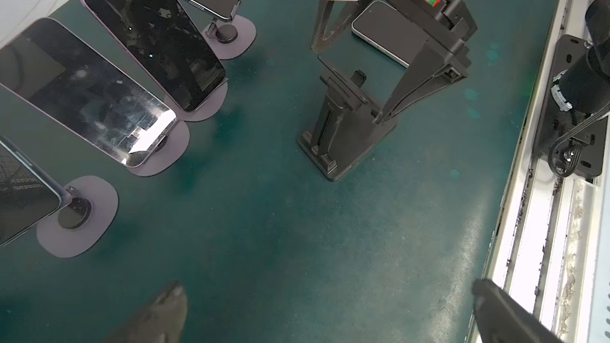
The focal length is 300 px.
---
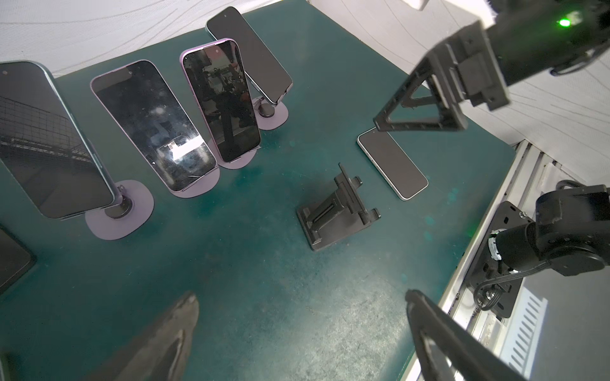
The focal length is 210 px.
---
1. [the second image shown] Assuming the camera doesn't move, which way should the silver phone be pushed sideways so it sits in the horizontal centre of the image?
left
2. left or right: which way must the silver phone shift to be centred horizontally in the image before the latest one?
right
